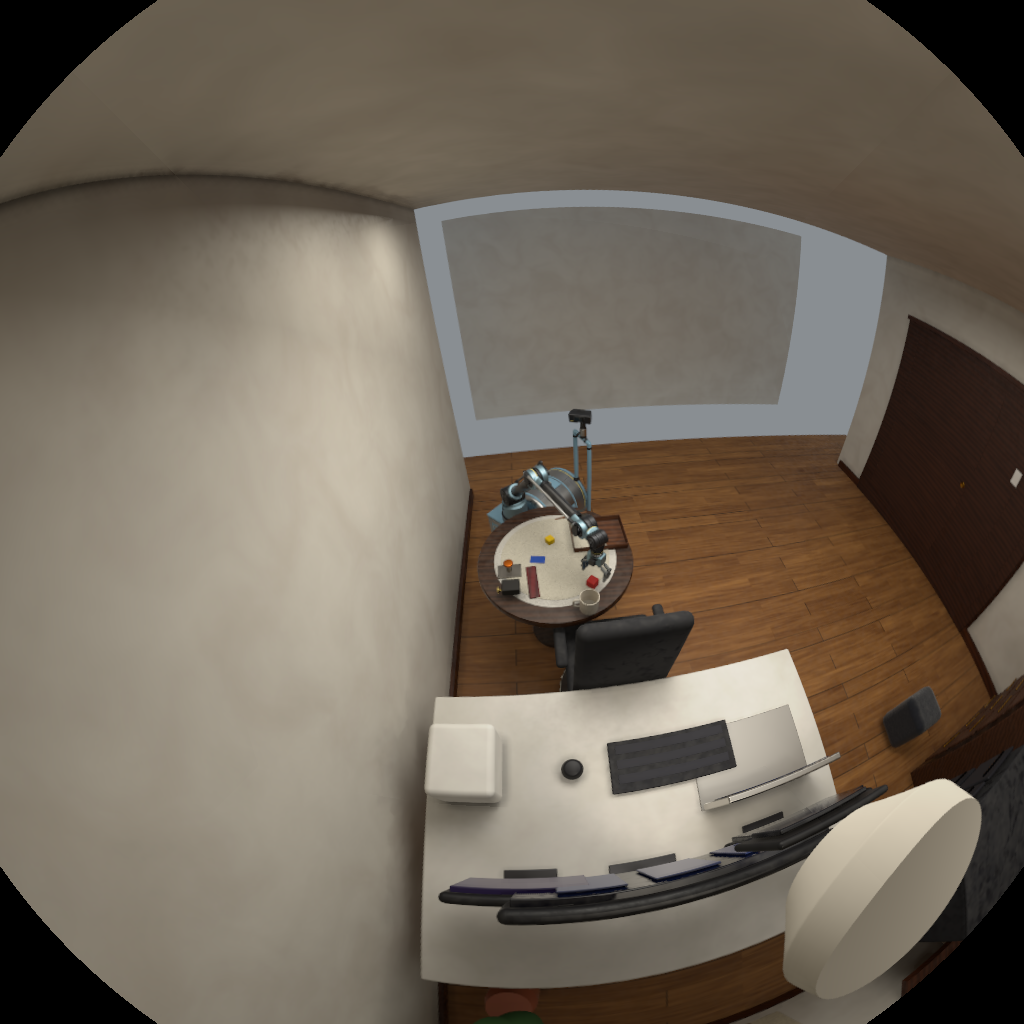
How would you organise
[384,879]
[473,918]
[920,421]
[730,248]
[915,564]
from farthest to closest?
[730,248]
[915,564]
[920,421]
[384,879]
[473,918]

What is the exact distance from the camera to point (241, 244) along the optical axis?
610 mm

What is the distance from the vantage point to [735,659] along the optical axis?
218.7cm

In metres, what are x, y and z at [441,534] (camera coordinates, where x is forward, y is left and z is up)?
(2.572, 0.490, -0.156)

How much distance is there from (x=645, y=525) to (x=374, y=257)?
2.985 metres

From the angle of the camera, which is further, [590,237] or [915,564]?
[590,237]

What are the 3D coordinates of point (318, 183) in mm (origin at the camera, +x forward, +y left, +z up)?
(861, 705, 1196)

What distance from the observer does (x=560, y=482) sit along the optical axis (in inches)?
110.22

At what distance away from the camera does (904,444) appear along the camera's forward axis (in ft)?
7.790

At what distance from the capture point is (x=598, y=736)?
1346mm

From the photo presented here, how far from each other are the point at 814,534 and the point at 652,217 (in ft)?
13.220

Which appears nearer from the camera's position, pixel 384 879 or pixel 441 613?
pixel 384 879

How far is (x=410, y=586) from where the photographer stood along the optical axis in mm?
1837

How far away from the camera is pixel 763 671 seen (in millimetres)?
1402

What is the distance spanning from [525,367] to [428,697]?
4.165 meters

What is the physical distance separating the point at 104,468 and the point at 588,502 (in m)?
2.823

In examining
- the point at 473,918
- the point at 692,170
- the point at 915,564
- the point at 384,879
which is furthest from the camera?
the point at 915,564

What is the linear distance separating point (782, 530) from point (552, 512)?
2452mm

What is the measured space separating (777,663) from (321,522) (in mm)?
2052

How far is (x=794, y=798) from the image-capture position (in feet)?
2.994

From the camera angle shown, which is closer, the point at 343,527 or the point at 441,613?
the point at 343,527

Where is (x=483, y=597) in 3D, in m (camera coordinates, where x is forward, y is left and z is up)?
(2.917, 0.226, -0.678)

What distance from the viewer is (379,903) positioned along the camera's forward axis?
77.0cm
